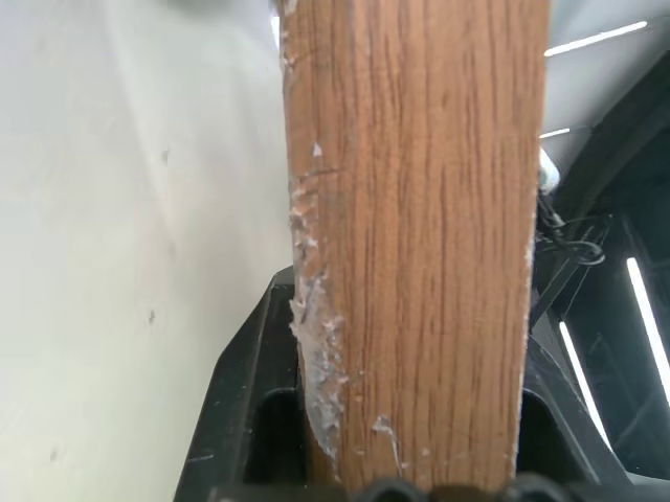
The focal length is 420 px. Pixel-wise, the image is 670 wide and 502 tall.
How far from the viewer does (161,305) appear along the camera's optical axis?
170 millimetres

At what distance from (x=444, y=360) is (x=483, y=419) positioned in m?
0.011

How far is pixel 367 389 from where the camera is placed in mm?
56

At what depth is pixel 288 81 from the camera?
0.059 meters

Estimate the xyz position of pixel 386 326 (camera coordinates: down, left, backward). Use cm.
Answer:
(1.0, -0.7, -5.5)

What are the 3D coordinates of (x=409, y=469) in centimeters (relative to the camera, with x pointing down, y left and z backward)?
(3.1, -1.1, -5.9)

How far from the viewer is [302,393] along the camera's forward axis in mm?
60

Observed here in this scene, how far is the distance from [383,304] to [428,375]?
0.038 feet

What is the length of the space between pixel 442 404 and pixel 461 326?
0.037 ft

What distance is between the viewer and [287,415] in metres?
0.061

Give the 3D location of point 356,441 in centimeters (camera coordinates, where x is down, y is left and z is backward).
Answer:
(2.7, -0.3, -5.7)

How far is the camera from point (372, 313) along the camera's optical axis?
0.182ft

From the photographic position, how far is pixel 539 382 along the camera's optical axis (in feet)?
0.213

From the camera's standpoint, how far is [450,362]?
0.183 feet

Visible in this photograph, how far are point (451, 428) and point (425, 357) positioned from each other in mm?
11

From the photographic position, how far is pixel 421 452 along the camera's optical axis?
0.191 ft
